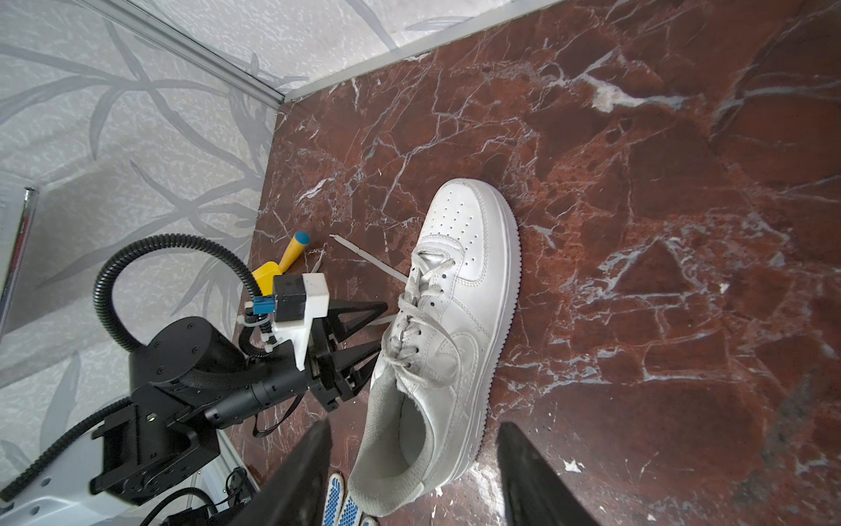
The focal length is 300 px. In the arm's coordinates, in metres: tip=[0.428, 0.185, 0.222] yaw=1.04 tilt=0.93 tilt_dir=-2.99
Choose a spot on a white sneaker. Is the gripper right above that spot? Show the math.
White sneaker: at (448, 331)
Going straight down, the gripper lands at: (565, 370)
Offset right in the picture ≈ -0.072 m
Offset up in the picture ≈ 0.031 m
Picture right, in the arm's axes = (cos(yaw), sin(yaw)) = (cos(1.04), sin(1.04)) = (0.506, 0.862)
Picture up, in the arm's axes = (-sin(yaw), cos(yaw)) = (-0.862, 0.506)
Move = offset right × picture right + offset up × picture up = -0.072 × (0.506, 0.862) + 0.031 × (-0.862, 0.506) = (-0.063, -0.046) m
New position = tip + move = (0.428, 0.185) + (-0.063, -0.046) = (0.365, 0.139) m
Distance to move = √((-0.063)² + (-0.046)²) = 0.078 m
Lined up (within 0.02 m)? 0.078 ≥ 0.02, so no
